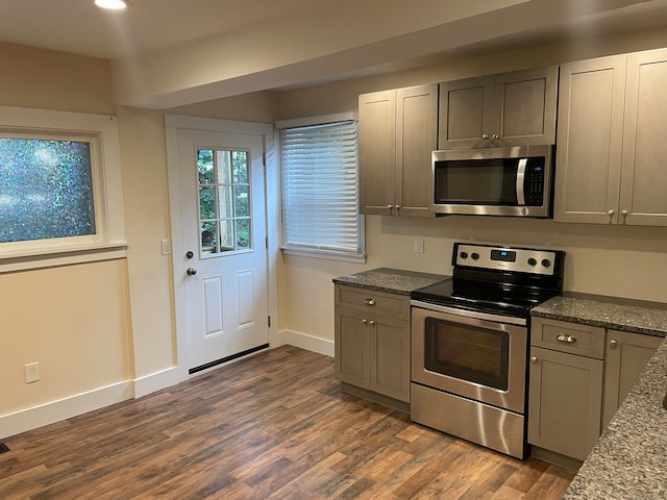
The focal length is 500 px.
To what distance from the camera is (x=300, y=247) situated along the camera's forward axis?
15.1 ft

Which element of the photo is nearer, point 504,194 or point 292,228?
point 504,194

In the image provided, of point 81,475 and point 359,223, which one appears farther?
point 359,223

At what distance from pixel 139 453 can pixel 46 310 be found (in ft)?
3.73

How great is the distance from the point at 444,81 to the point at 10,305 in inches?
123

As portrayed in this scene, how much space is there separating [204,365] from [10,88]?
2.47m

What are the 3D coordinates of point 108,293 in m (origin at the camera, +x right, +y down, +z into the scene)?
(-1.61, 0.31, 3.56)

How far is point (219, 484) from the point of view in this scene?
2.63 meters

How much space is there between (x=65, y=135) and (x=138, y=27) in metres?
1.10

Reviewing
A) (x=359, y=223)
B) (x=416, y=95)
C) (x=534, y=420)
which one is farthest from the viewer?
(x=359, y=223)

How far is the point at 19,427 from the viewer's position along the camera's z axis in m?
3.19

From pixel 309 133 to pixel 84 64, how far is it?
70.8 inches

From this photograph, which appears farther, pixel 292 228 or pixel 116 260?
pixel 292 228

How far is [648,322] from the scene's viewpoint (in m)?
2.41

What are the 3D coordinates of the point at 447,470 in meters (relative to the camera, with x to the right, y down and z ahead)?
(0.63, 1.21, 2.73)

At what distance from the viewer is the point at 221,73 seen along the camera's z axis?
275 centimetres

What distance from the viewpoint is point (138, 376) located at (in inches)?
147

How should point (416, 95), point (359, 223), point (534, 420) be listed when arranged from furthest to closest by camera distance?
point (359, 223), point (416, 95), point (534, 420)

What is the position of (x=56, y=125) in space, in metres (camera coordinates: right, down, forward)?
(-1.78, -0.80, 3.19)

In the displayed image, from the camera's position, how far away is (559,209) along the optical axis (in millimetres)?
2797

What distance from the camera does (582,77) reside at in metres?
2.64

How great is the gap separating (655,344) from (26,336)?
141 inches

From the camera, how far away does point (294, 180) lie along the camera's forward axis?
4562mm
